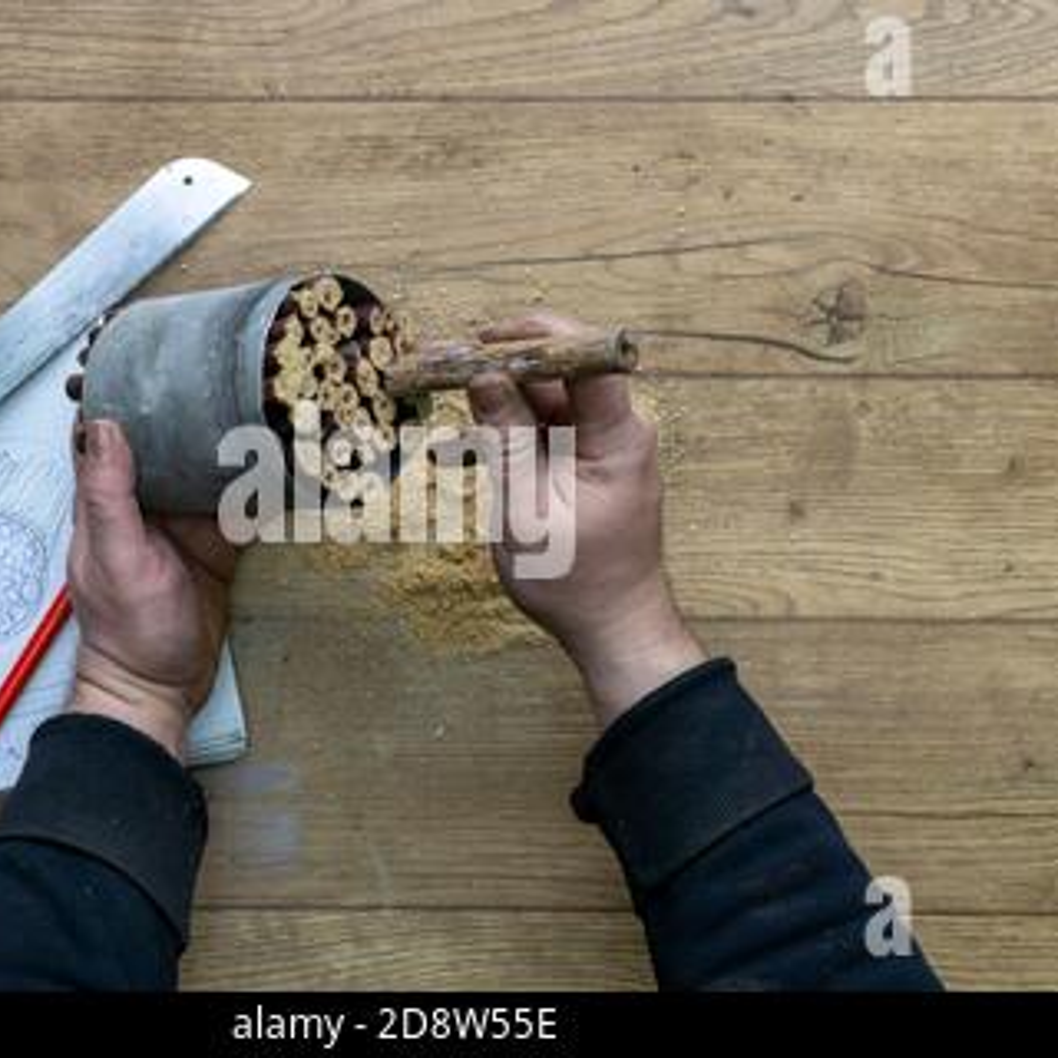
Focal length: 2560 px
The z-distance from the camera to the metal container is 1.10 metres.
The wooden stick seen at x=510, y=362 has a depth from the camera of 1.07 metres.
The distance from the camera to the point at x=600, y=219 is 1.23 metres.
